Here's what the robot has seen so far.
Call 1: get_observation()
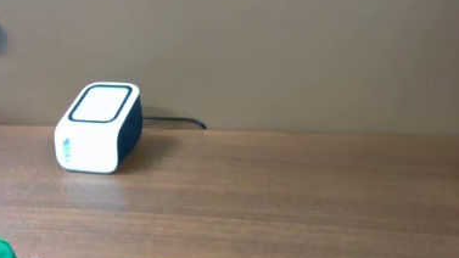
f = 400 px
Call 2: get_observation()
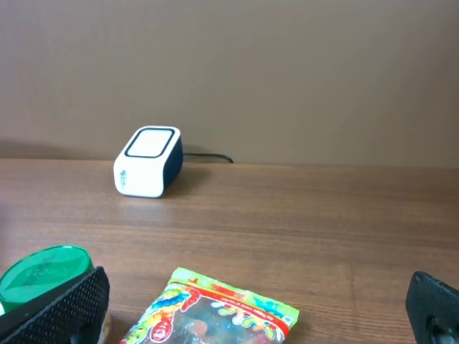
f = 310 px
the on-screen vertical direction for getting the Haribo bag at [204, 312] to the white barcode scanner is up
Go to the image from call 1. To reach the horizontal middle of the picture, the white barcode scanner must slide right.
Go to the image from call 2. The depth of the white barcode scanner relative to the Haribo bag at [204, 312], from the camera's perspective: farther.
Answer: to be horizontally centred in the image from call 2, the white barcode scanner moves right.
